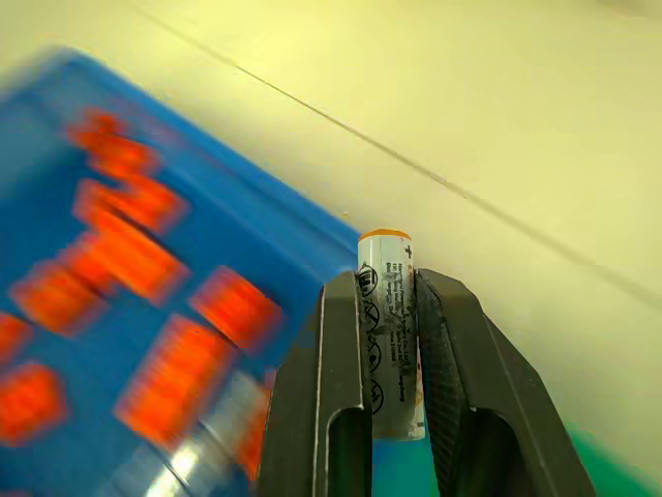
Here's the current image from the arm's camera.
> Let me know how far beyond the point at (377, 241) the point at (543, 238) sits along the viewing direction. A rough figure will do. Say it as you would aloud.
fifteen centimetres
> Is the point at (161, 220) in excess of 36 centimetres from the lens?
no
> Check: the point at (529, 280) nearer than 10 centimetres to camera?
no
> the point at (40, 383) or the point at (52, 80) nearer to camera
the point at (40, 383)
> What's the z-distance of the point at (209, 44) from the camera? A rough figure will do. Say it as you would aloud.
thirty-seven centimetres
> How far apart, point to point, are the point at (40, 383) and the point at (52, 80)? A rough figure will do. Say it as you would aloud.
twenty centimetres
